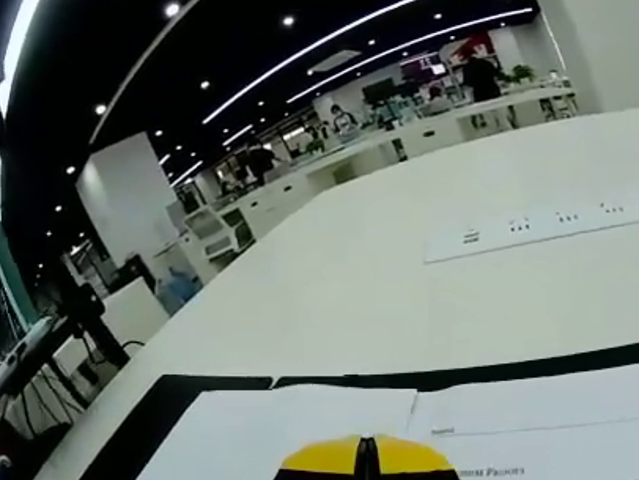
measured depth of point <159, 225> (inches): 172
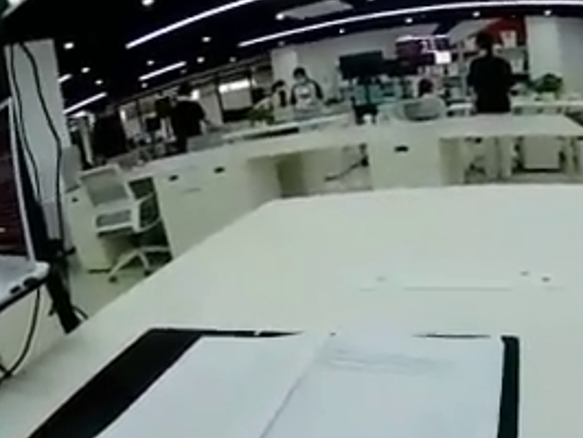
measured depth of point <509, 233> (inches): 29
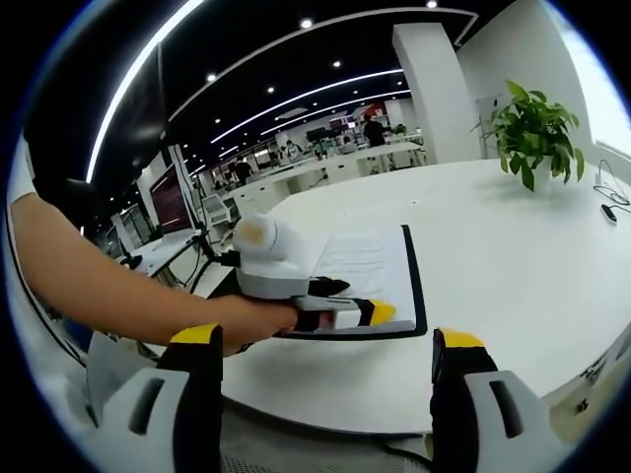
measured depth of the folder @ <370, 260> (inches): 15
